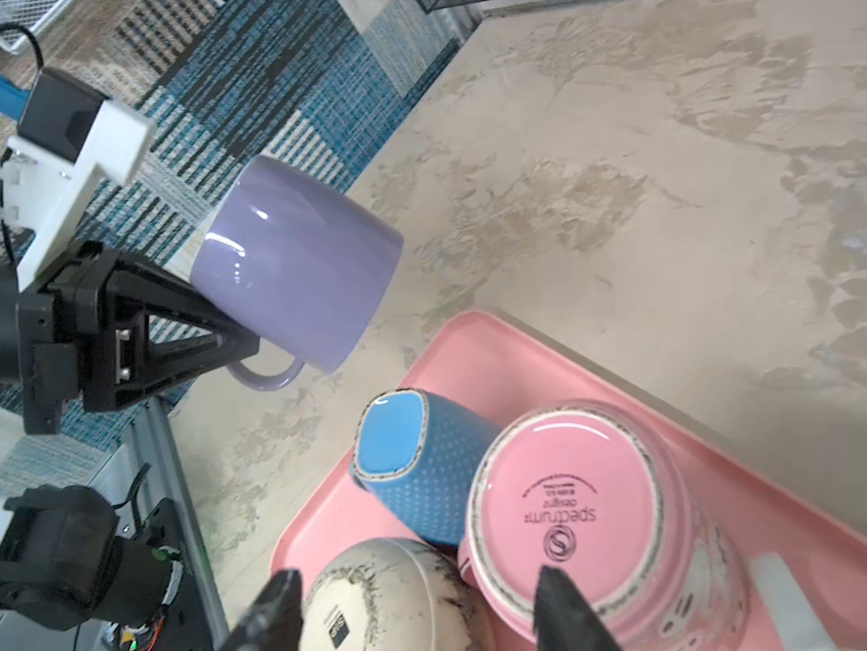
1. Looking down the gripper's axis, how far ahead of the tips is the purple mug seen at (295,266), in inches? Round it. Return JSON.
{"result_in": 7}
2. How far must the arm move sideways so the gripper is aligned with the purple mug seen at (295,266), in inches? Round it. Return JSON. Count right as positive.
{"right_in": -2}
